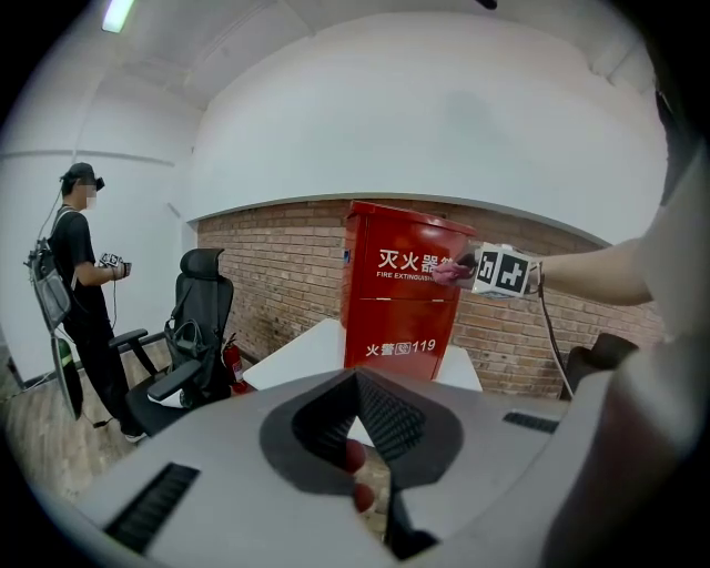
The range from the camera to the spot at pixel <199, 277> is 741 mm.
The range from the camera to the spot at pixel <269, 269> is 1174 mm.
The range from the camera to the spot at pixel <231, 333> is 1582 mm.
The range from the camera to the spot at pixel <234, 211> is 1137 mm.
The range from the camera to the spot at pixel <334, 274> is 970 mm.
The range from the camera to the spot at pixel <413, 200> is 743 mm.
